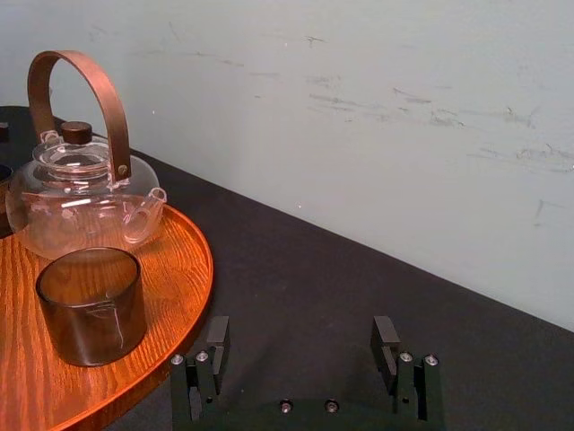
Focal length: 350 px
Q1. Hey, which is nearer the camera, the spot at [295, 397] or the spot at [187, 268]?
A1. the spot at [295, 397]

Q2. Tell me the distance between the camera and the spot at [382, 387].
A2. ~26.7 centimetres

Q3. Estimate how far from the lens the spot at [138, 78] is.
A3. ~56.8 centimetres

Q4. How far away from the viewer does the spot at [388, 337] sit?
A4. ~16.5 centimetres

